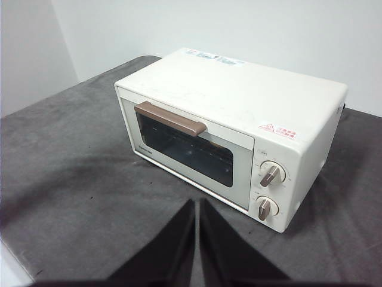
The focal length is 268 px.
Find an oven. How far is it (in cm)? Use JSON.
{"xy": [239, 125], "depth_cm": 37.9}
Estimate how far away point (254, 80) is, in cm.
48.3
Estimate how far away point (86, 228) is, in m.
0.500
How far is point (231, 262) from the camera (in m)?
0.073
